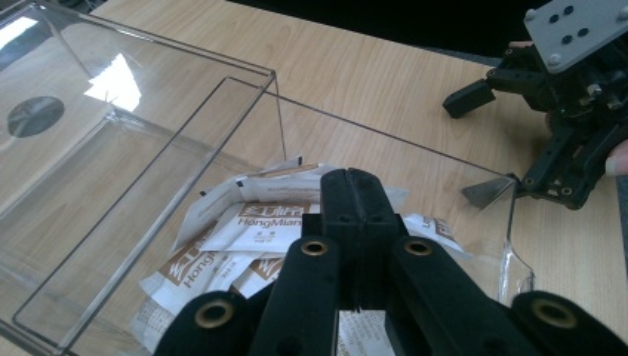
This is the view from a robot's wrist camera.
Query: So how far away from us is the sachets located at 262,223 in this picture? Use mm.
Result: 186 mm.
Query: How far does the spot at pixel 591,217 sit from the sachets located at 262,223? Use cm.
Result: 25.4 cm.
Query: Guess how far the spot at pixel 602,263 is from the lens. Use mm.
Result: 228 mm.
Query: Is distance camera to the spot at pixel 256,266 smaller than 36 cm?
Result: Yep.
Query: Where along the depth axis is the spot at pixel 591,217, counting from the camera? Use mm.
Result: 248 mm.
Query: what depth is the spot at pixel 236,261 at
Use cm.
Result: 16.9 cm.
